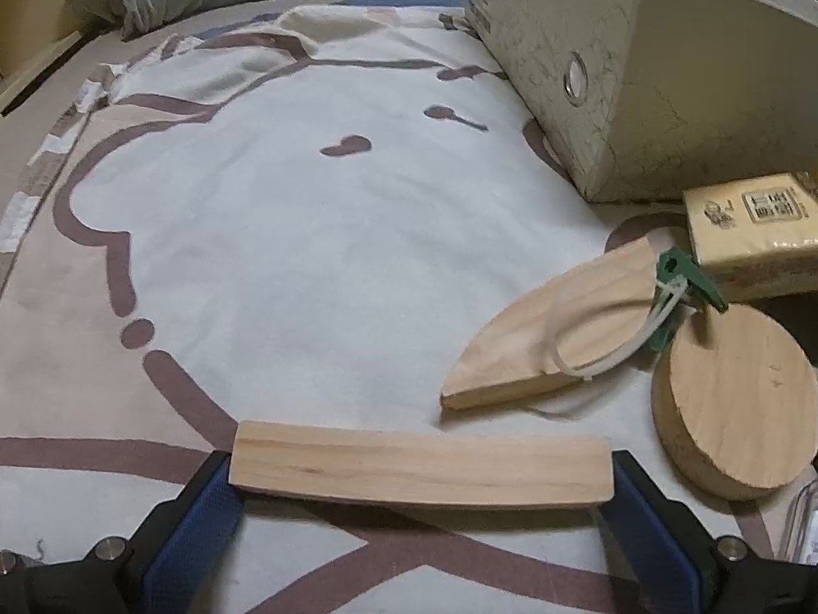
Turned a quarter turn counterclockwise, would the wood block located at column 367, row 467 sit above the round wooden disc located at column 734, row 399 in the picture?
Answer: No
An arm moving in from the image's right side grabs the first object it reaches horizontally. Which is it, the round wooden disc located at column 734, row 399 or the wood block located at column 367, row 467?
Answer: The round wooden disc
